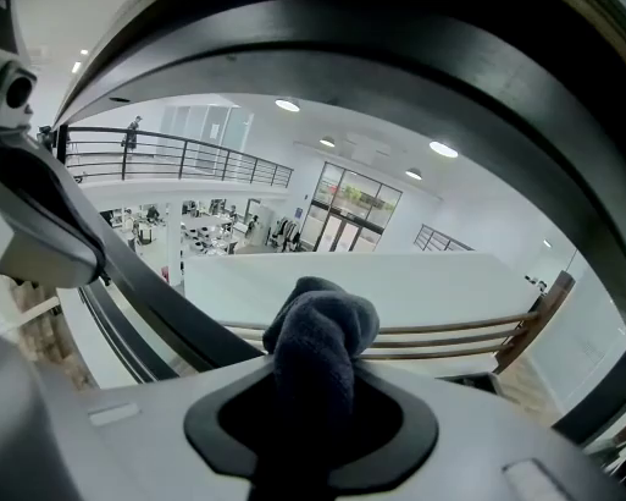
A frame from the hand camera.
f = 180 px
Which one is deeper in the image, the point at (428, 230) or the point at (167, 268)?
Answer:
the point at (428, 230)
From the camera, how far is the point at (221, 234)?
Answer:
5.54m
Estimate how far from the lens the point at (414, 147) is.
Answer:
4.63m
